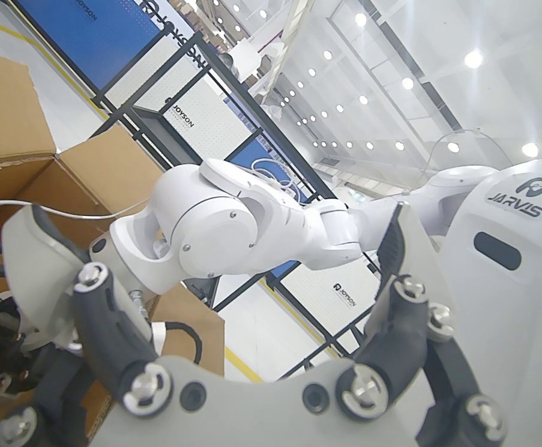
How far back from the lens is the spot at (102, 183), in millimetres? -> 389 millimetres
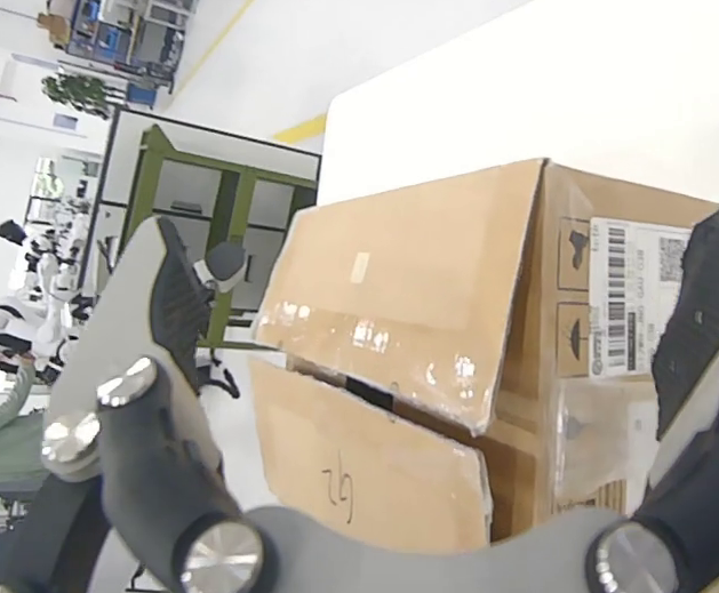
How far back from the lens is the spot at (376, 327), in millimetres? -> 316 millimetres
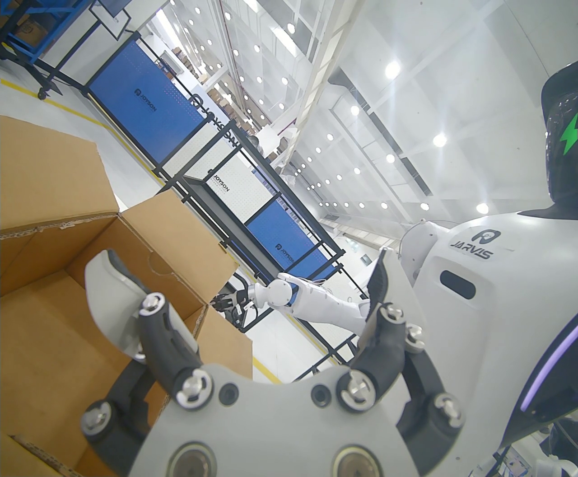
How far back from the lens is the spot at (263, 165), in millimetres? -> 963 millimetres
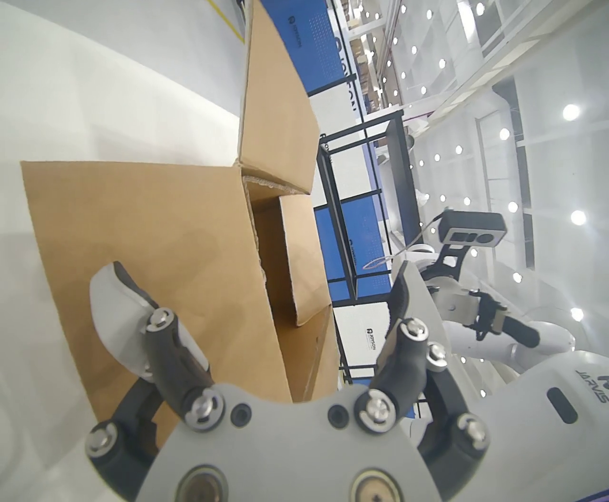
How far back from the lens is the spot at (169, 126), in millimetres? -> 335 millimetres
